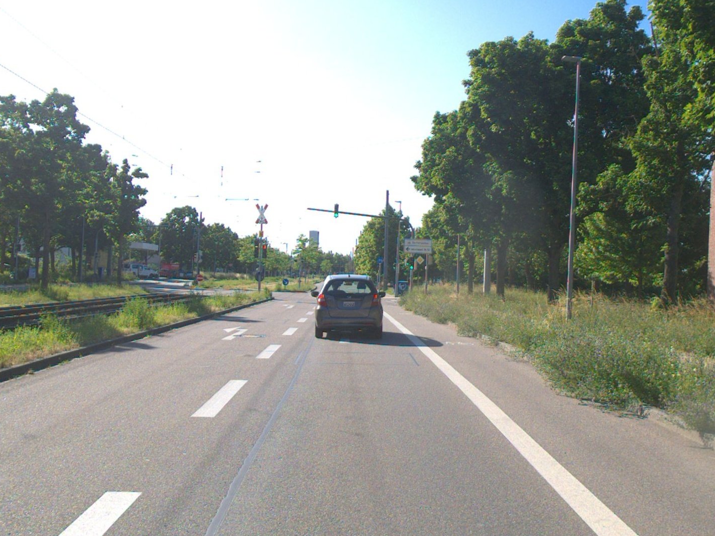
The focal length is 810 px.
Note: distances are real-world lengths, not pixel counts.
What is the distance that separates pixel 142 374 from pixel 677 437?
7430mm

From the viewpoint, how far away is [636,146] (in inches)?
904

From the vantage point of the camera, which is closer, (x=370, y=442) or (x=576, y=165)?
(x=370, y=442)

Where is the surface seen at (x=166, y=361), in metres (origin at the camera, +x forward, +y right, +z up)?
(13.64, -3.22, -1.51)

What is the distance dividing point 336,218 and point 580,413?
145 ft

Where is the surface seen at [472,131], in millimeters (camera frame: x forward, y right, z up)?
(33503, 4788, 5379)

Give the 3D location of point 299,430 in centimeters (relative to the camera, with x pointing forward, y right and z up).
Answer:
(798, -57, -152)

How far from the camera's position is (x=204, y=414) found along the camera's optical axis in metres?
8.79

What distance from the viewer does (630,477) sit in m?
6.22

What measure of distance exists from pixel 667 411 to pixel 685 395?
54 centimetres

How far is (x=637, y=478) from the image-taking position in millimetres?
6203

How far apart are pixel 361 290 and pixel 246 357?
16.0 ft

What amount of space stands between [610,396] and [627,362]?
0.49 meters

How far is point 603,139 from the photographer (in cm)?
3118

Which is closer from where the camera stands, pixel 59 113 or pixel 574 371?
pixel 574 371

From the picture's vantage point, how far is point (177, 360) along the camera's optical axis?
14.0m

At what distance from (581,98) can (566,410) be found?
77.5 feet

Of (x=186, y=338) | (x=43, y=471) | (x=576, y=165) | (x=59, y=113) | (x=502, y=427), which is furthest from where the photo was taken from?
(x=59, y=113)

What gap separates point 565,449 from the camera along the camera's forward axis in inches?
286

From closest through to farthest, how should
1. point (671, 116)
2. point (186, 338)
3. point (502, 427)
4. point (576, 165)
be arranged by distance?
point (502, 427) → point (186, 338) → point (671, 116) → point (576, 165)

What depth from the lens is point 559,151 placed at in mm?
30870

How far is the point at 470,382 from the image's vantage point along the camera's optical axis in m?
11.7

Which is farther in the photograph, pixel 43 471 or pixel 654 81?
pixel 654 81
